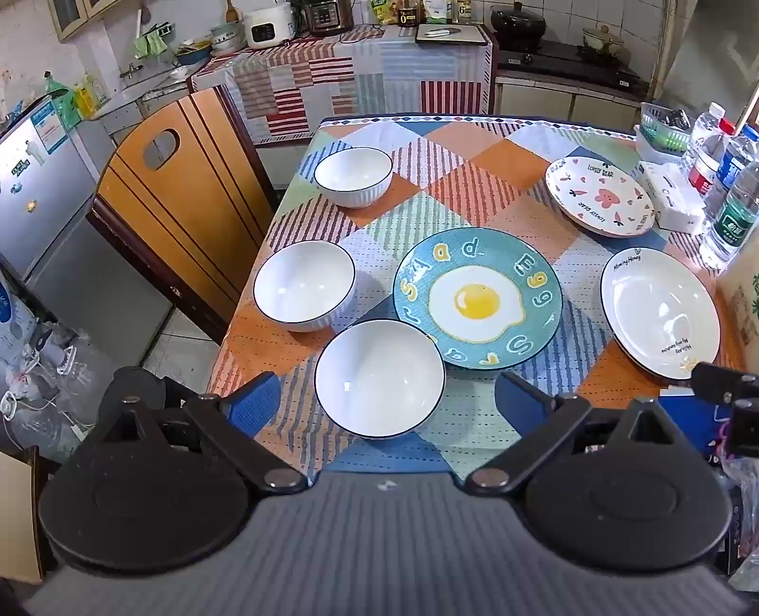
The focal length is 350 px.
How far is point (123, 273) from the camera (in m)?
1.092
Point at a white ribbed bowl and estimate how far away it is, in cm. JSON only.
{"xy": [354, 176], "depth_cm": 54.3}
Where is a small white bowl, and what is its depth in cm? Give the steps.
Location: (304, 285)
Endpoints: (276, 322), (336, 244)
Size in pixels = sqrt((336 - 276)^2 + (322 - 244)^2) = 98 px
Actual size ≈ 11.5 cm
Distance from the camera = focal length * actual size / size in pixels = 350 * 11.5 / 98 = 41.1 cm
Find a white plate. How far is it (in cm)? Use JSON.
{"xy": [591, 191], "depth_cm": 50.5}
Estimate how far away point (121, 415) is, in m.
0.072
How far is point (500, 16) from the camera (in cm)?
111.9
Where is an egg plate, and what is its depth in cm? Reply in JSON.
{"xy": [478, 289], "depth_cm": 41.7}
